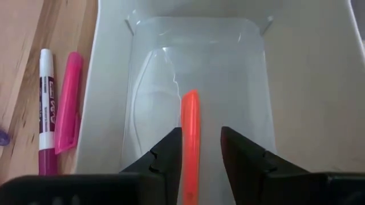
Prompt: Advance the TCP 4 centimeters along its approach direction: would it remain short of the orange marker at (190, 136)?
1) Yes
2) No
Response: 2)

Prompt: vertical offset of the orange marker at (190, 136) from the tool axis in the gripper frame? Give it in centimeters.
Response: Down: 1.1 centimeters

Prompt: Estimate how far the orange marker at (190, 136) sits to the left or right of the gripper tips. Give it in centimeters.
Response: Left: 0.8 centimeters

